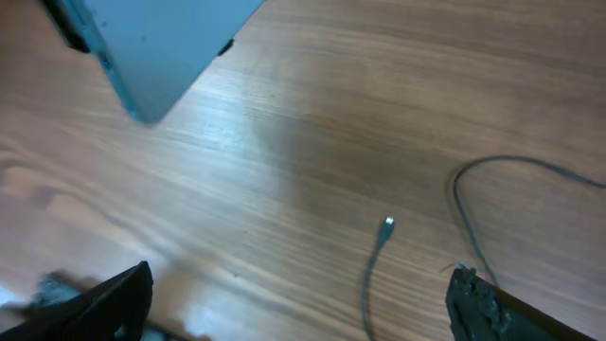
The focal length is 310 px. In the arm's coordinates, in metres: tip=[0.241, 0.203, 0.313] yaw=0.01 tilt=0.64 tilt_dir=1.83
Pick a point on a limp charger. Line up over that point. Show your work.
Limp charger: pixel (376, 255)
Going straight down, the gripper lands at: (345, 241)
Gap right in the picture ≈ 0.040 m
Gap up in the picture ≈ -0.016 m
Picture right, in the arm's axes = (cos(yaw), sin(yaw)) = (cos(0.01), sin(0.01)) = (1.000, 0.010)
Picture up, in the arm's axes = (-sin(yaw), cos(yaw)) = (-0.010, 1.000)
Move = gap right * picture right + gap up * picture up = 0.040 * (1.000, 0.010) + (-0.016) * (-0.010, 1.000) = (0.040, -0.016) m
Target = tip + move = (0.241, 0.203) + (0.040, -0.016) = (0.281, 0.187) m
Length of the move = sqrt(0.040^2 + (-0.016)^2) = 0.043 m
Lined up already (within 0.02 m)? 0.043 >= 0.02, so no
